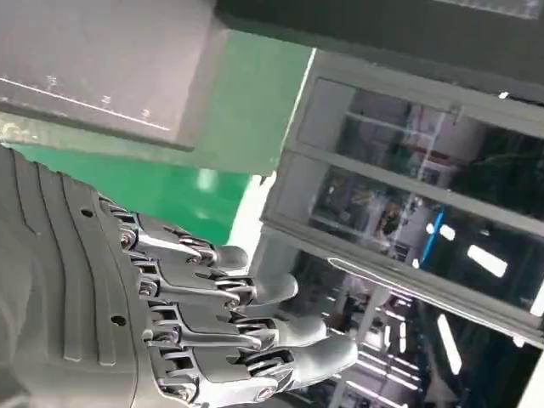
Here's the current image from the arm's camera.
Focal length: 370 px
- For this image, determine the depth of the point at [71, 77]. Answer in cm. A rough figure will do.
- About 27 cm
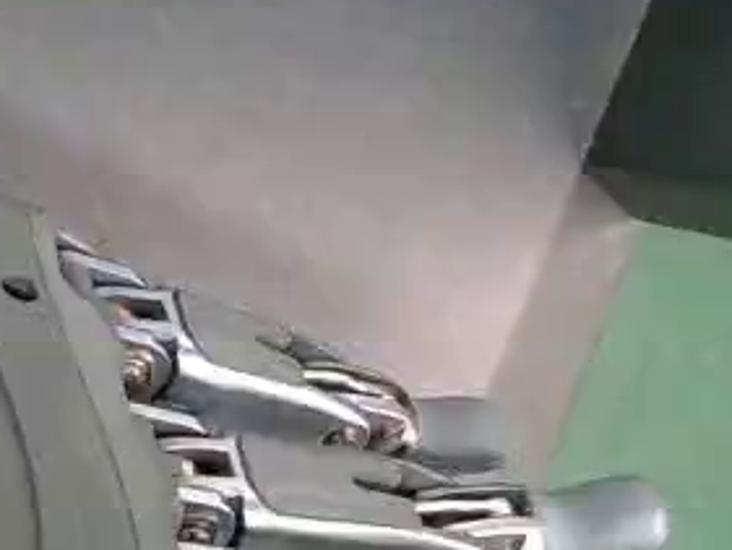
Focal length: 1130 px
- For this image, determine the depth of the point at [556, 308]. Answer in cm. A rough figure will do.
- About 34 cm
